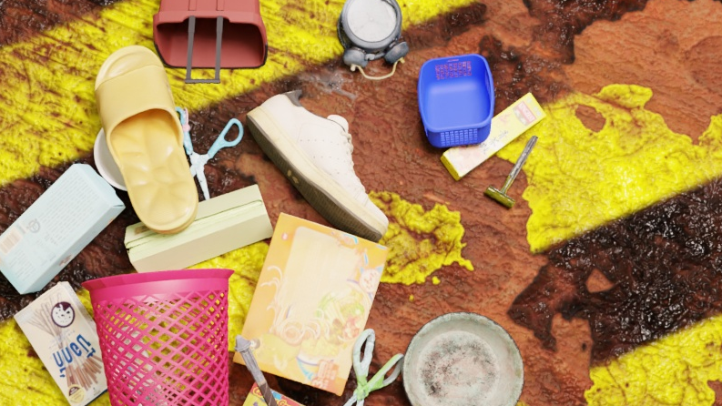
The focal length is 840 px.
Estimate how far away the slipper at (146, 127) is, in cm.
104.9
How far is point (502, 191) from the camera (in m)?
1.115
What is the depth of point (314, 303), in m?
1.021
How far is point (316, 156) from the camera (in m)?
1.052
